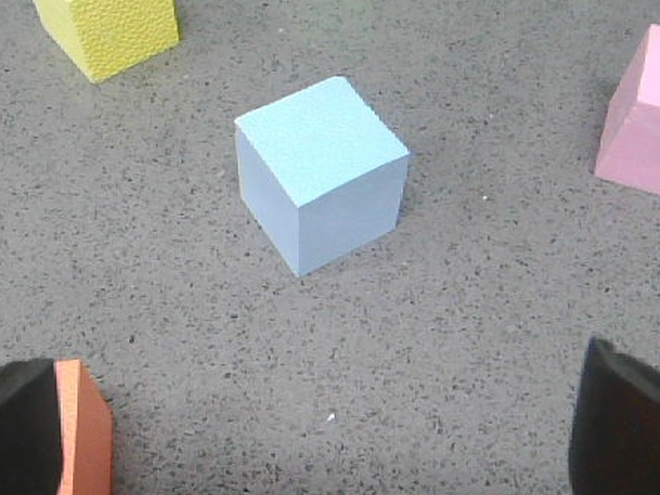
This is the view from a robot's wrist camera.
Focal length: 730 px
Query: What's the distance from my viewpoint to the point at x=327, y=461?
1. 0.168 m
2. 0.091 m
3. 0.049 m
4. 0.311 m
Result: 4
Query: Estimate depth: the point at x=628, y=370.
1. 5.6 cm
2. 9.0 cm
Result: 2
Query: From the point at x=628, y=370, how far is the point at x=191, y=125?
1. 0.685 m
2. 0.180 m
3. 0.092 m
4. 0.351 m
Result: 4
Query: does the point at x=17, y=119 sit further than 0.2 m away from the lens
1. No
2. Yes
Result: 2
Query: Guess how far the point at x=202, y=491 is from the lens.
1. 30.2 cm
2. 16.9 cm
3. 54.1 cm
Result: 1
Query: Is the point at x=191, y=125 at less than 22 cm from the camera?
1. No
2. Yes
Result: 1
